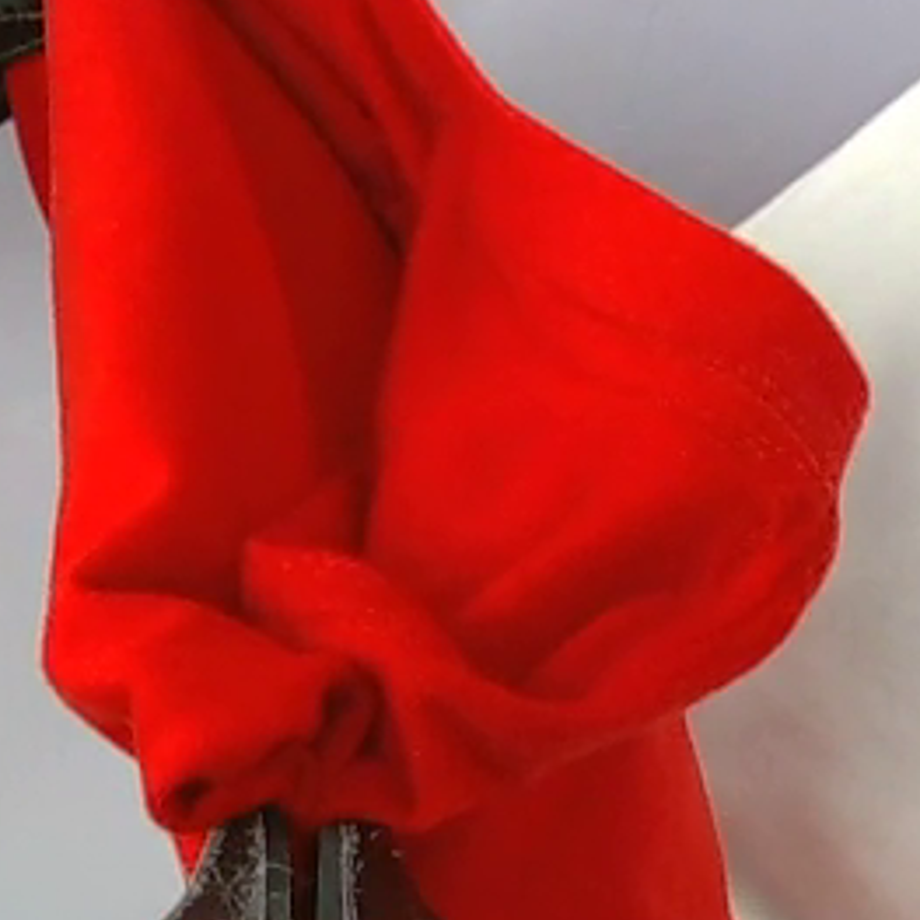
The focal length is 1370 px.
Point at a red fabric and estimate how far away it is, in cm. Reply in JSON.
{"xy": [456, 446], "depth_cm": 16.9}
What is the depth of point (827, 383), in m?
0.17
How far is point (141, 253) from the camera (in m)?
0.18
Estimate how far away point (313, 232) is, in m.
0.21
